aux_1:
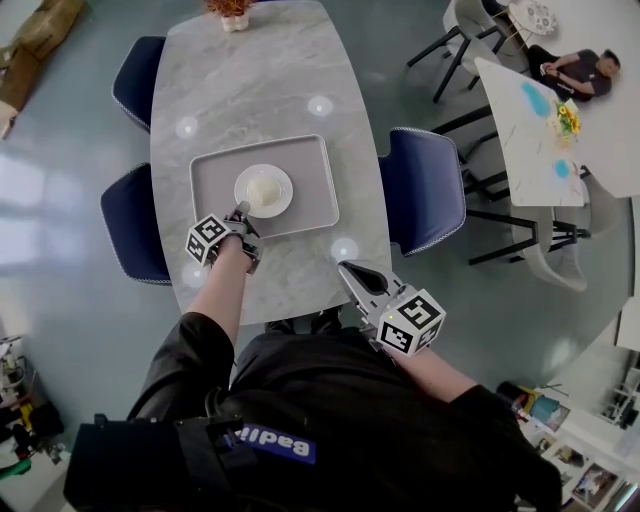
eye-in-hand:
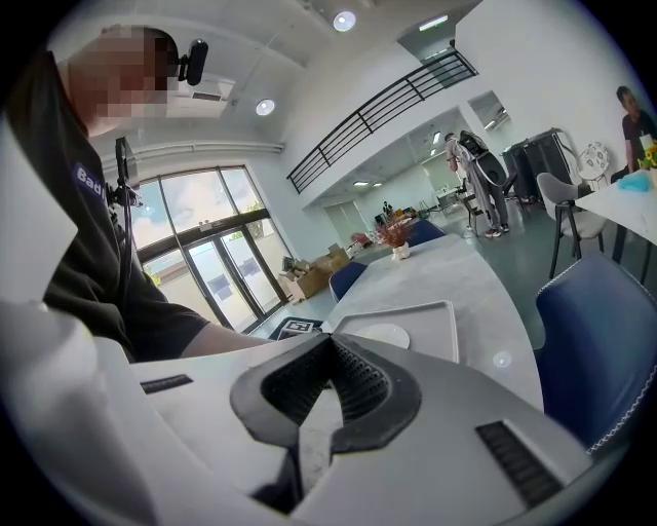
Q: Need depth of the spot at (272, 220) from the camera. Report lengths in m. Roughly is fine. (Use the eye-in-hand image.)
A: 4.4
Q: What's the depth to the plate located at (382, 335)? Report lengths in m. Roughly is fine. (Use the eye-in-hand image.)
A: 0.4
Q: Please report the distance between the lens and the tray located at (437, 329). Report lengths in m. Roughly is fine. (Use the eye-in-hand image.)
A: 0.3
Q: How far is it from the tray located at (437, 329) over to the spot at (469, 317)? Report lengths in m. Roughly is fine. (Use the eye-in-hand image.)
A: 0.1
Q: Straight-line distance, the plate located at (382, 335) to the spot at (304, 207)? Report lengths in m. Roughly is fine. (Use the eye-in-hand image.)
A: 5.1
